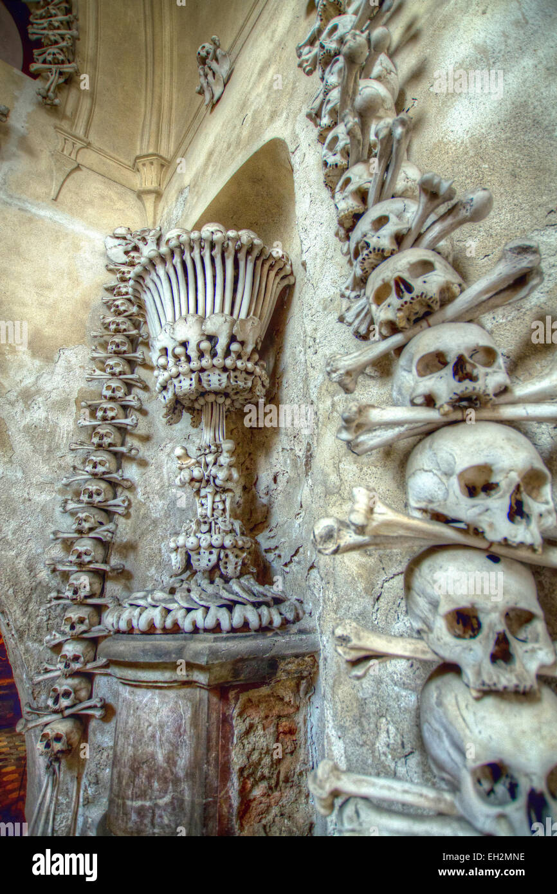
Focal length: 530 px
the human skull at column 449, row 368 measured width = 15.1 cm.
